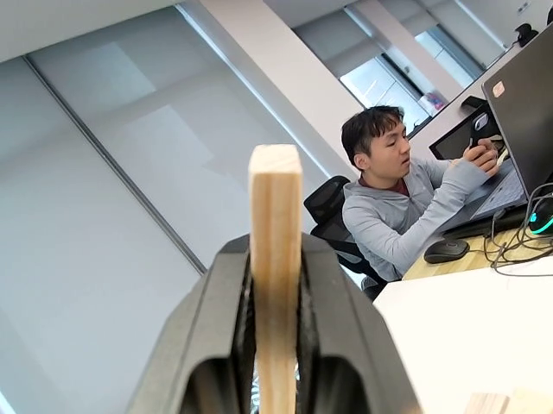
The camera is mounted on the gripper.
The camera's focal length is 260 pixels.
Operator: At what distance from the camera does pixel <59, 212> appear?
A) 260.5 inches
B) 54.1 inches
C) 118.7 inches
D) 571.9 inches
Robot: B) 54.1 inches
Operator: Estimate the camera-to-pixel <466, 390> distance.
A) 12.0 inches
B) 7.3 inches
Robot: A) 12.0 inches
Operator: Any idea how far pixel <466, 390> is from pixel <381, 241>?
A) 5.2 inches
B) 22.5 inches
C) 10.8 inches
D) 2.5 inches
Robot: B) 22.5 inches
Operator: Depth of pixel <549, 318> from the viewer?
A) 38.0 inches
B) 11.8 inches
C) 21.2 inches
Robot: B) 11.8 inches
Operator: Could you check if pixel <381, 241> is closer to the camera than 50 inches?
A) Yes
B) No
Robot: A) Yes
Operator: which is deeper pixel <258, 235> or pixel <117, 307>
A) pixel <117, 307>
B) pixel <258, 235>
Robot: A) pixel <117, 307>
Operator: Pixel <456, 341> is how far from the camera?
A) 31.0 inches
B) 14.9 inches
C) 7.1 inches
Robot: B) 14.9 inches
